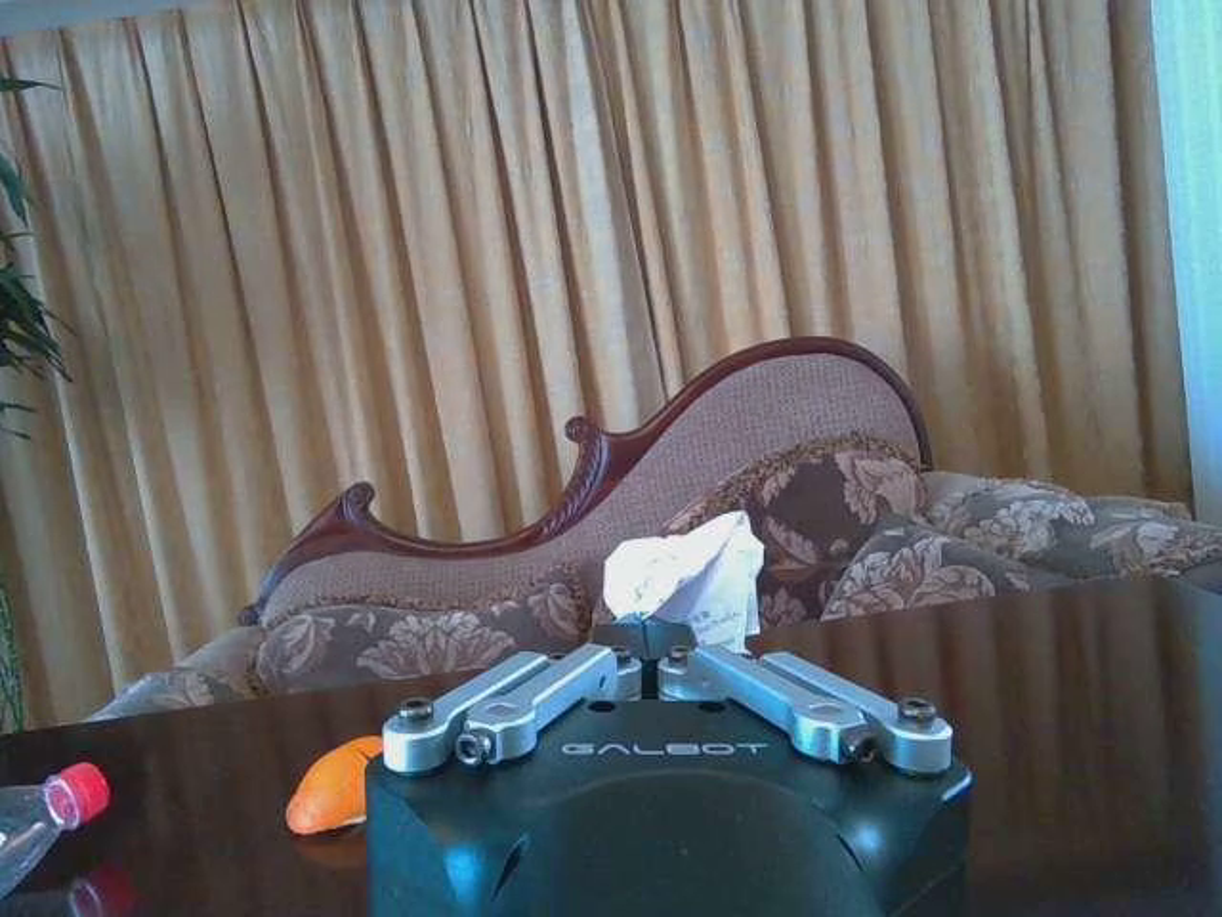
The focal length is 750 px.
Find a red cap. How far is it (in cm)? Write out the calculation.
Position in the image: (79, 791)
Edge pixels: (65, 771), (91, 817)
Size in pixels = √((91 − 65)² + (817 − 771)²) = 53 px
Physical size ≈ 3.0 cm
Depth = focal length × physical size ÷ size in pixels = 750 × 3.0 ÷ 53 = 42.5 cm
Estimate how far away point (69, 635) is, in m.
2.39
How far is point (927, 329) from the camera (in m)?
2.29
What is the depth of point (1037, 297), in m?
2.27
